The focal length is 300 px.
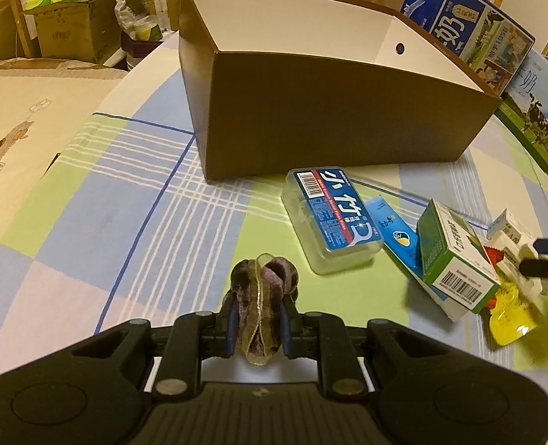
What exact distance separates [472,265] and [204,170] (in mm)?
214

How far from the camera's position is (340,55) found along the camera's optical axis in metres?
0.438

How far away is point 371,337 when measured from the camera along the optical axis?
0.091 metres

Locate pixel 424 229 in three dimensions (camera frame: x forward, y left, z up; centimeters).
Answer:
(24.6, -13.4, -0.6)

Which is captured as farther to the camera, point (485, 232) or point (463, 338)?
point (485, 232)

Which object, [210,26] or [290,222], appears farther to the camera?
[210,26]

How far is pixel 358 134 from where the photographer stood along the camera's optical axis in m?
0.253

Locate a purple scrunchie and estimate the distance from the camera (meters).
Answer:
(264, 294), 0.136 meters

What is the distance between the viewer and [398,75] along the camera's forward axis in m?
0.201

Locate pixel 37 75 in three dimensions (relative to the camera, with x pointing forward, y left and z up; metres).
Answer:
(0.727, 0.834, 0.533)

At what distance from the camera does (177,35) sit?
1.300 feet

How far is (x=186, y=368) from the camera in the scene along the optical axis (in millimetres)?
66

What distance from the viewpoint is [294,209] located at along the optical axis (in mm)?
237

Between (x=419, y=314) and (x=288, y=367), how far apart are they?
11.9 cm

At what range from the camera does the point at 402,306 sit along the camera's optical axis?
0.722 feet

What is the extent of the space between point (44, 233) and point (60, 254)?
2.7 centimetres

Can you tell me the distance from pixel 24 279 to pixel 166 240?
119mm

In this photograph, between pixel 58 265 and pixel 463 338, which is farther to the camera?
pixel 463 338
